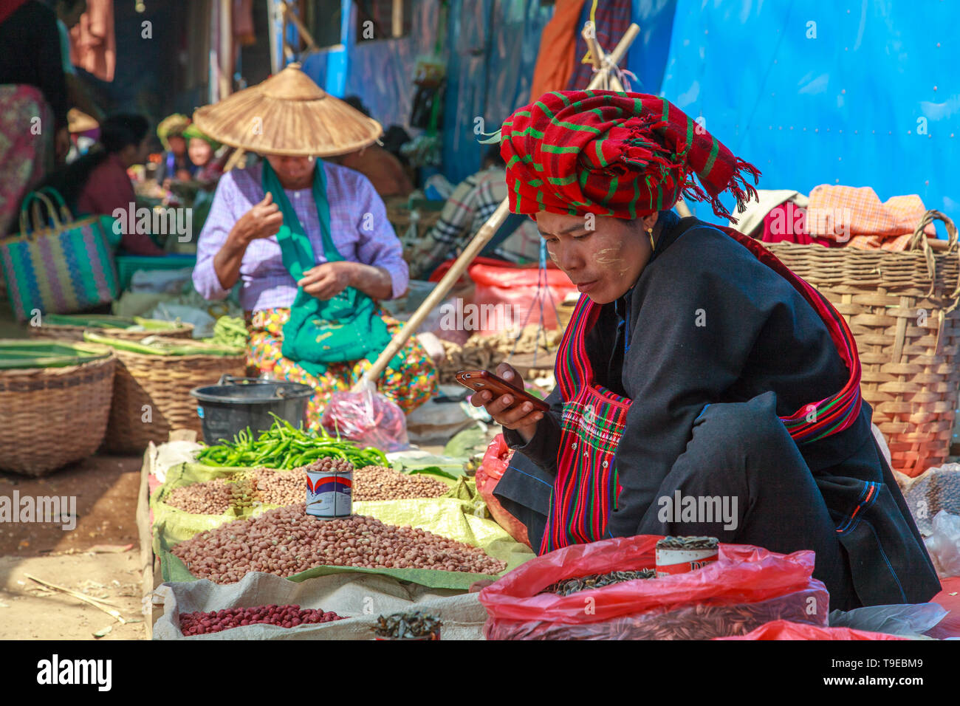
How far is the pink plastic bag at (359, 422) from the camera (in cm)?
396.5
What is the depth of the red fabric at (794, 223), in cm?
356.1
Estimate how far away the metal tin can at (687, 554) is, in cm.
158.4
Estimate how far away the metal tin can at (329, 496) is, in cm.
262.9
